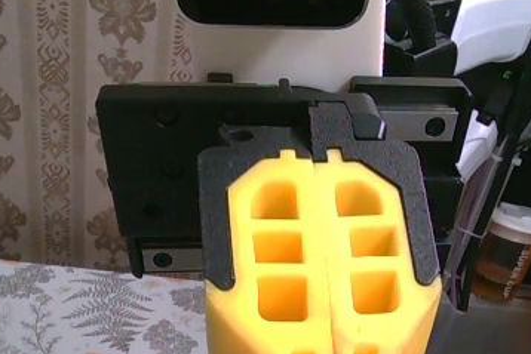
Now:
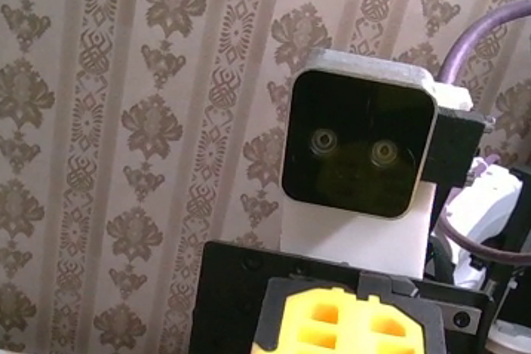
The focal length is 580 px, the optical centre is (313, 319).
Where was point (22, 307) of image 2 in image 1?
[12, 216]
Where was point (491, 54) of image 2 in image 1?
out of view
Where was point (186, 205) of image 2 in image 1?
hidden
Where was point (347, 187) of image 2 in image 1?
moved
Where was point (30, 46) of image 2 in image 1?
out of view
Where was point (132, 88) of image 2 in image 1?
out of view
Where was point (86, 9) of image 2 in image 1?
out of view
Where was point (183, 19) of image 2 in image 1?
out of view
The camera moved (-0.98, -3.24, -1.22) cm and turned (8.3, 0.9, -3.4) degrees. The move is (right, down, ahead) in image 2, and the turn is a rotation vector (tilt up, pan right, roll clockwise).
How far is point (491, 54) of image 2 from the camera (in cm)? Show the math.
In image 1: out of view, so can't triangulate
Depth by eye ≈ 67.6 cm
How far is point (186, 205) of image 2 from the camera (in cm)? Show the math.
In image 1: hidden, so can't triangulate
Depth by eye ≈ 70.9 cm
